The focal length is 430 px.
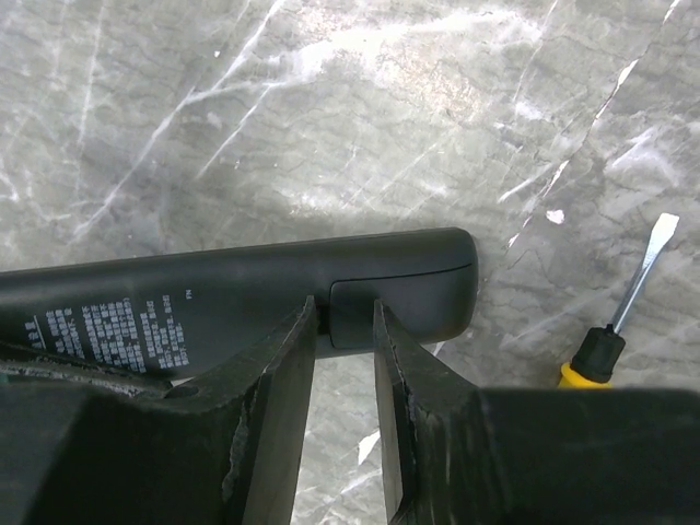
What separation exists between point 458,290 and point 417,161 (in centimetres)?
5.8

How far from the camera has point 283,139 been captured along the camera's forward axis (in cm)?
19.6

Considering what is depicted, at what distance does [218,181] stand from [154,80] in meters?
0.06

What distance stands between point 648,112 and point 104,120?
0.807 feet

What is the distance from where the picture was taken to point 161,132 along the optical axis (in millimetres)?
212

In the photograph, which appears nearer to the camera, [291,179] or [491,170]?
[491,170]

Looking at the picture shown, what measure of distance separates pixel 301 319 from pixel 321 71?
11.5 centimetres

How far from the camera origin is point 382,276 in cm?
15.4

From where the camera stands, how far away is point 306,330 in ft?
0.42

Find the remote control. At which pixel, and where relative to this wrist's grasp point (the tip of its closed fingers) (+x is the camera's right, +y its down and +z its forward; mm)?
(219, 295), offset (-41, -7, -5)

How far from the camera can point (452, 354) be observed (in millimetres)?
195

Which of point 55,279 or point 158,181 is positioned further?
point 158,181

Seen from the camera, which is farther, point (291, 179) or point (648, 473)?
point (291, 179)

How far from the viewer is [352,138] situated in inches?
7.37

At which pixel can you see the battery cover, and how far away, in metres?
[410, 295], 0.157 metres

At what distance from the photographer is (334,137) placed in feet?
0.62

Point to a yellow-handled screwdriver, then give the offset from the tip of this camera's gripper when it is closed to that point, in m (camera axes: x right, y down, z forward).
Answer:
(613, 339), offset (0.102, 0.012, 0.013)

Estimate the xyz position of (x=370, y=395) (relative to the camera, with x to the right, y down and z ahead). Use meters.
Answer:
(0.006, 0.066, 0.210)

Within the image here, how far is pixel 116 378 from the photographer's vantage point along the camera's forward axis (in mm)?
138

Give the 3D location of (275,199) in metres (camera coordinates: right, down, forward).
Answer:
(-0.039, -0.029, 0.203)
